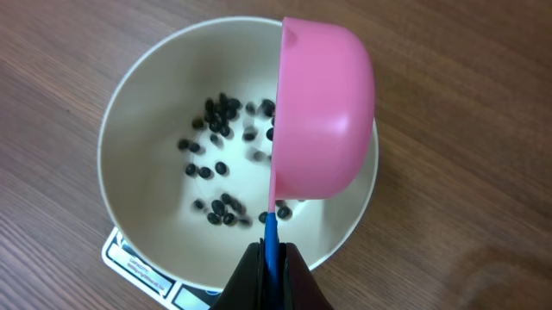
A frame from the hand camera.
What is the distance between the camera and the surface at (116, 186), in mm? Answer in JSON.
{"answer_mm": 173}
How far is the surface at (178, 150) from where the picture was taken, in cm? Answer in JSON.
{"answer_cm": 22.6}
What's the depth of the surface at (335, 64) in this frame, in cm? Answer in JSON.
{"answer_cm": 9.1}
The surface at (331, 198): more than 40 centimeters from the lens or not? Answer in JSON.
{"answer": false}
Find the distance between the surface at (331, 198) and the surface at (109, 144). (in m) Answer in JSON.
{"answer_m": 0.152}
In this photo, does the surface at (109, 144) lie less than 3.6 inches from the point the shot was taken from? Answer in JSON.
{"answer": false}
